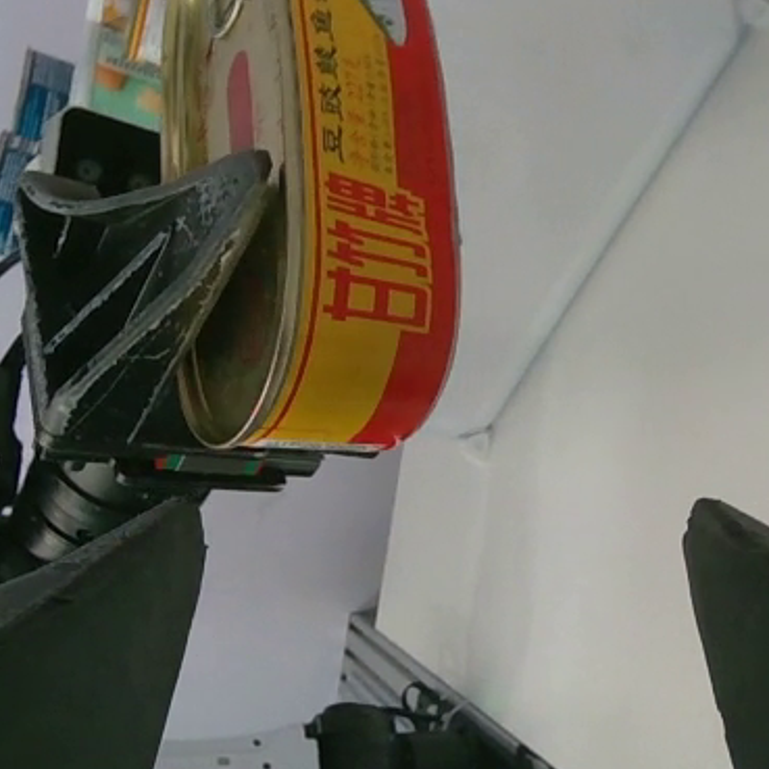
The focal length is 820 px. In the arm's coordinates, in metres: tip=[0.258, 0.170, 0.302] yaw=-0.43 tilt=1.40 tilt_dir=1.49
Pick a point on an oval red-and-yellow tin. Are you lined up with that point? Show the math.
Oval red-and-yellow tin: at (301, 44)
Where the gripper would land if lowered straight down: right of the image
Error right in the image ≈ -0.001 m
Error up in the image ≈ 0.091 m
Image right, in the arm's axes = (cos(yaw), sin(yaw)) = (cos(-0.43), sin(-0.43)) = (0.909, -0.417)
Image up, in the arm's axes = (-sin(yaw), cos(yaw)) = (0.417, 0.909)
Move = error right × image right + error up × image up = -0.001 × (0.909, -0.417) + 0.091 × (0.417, 0.909) = (0.037, 0.083) m
Goal = tip + move = (0.258, 0.170) + (0.037, 0.083) = (0.295, 0.253) m
Distance to move = √(0.037² + 0.083²) = 0.091 m
Lined up (within 0.02 m)? 0.091 ≥ 0.02, so no
